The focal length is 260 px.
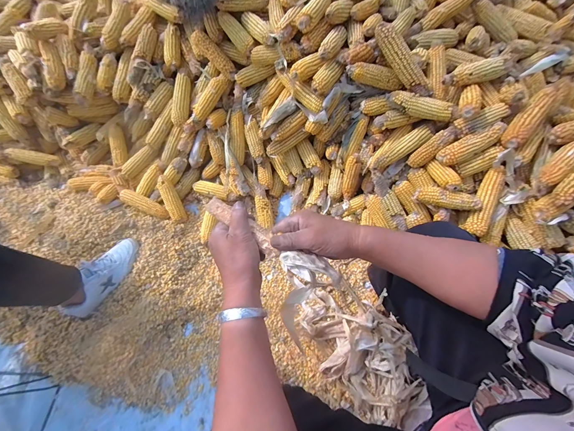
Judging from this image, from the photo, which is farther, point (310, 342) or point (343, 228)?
point (310, 342)

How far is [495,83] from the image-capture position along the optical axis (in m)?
0.68

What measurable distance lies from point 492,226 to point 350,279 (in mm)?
396

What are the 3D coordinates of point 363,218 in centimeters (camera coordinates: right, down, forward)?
(24.2, 1.0, 83.6)

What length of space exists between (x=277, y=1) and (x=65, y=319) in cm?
108.7

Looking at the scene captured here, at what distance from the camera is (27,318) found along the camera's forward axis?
811 mm

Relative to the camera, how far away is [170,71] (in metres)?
0.85

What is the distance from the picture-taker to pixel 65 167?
1026 millimetres

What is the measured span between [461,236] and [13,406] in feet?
3.70

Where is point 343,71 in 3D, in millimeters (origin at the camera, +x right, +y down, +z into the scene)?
(149, -383, 699)

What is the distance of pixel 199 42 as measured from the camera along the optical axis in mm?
787

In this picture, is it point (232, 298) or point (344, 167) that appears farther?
point (344, 167)

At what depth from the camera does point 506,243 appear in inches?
26.57

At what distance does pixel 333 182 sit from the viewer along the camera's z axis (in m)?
0.85

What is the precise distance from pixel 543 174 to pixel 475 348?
1.549ft

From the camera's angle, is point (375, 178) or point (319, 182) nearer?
point (375, 178)

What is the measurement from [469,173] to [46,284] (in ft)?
3.50

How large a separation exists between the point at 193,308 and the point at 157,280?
13.8 cm

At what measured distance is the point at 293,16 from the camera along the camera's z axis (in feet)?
2.21

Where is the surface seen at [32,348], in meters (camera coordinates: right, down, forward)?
(-0.738, 0.386, 0.767)

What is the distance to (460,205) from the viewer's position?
0.64 metres

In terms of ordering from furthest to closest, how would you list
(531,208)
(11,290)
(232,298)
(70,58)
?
(70,58) → (531,208) → (11,290) → (232,298)

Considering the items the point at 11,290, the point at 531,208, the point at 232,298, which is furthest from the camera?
the point at 531,208
